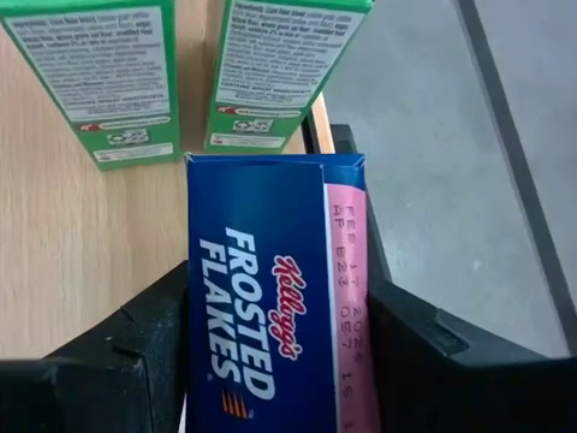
If the green box seen at (97, 43) were knocked straight sideways toward the closer of the photo's left and right edges, which edge would it head for, left or right?
left

Does dragging the green box seen at (97, 43) leftward take it away from the middle of the image?
yes

